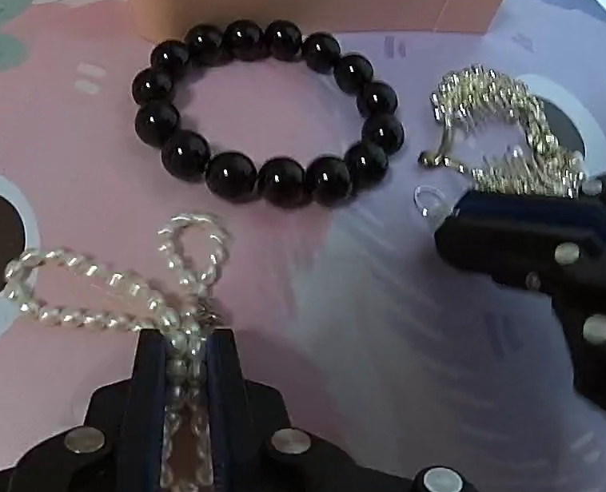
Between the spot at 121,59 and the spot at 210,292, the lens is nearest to the spot at 210,292.
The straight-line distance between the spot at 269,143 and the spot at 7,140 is 9.1 cm.
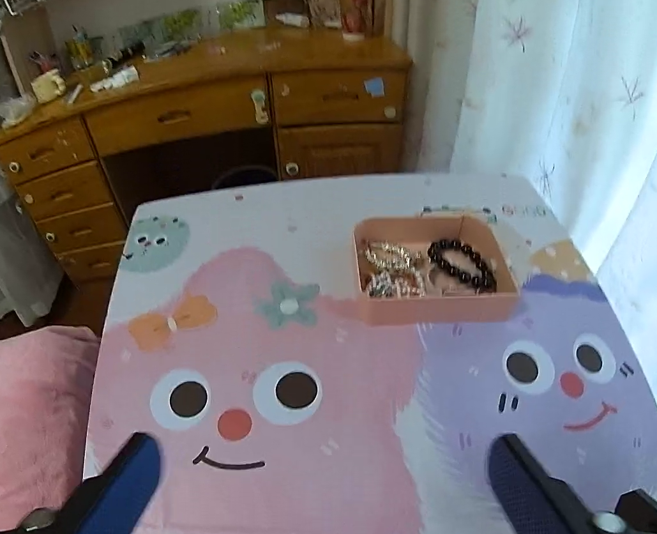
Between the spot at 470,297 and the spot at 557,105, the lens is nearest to the spot at 470,297.
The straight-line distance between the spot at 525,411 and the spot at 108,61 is 136.8 cm.
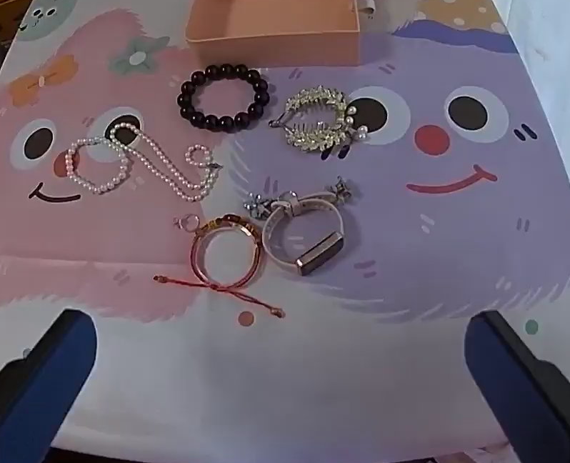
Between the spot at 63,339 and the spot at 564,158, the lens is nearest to the spot at 63,339.
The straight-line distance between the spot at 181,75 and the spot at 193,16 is 6.7 cm.
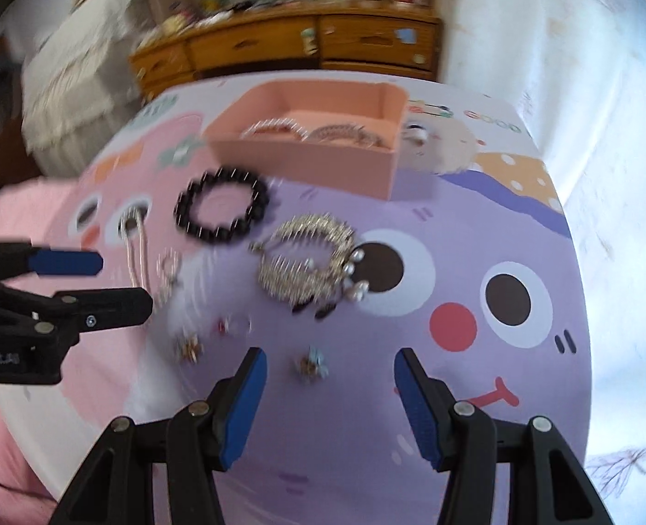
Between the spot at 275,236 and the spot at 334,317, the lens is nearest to the spot at 334,317.
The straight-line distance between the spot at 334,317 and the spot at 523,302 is 13.9 cm.
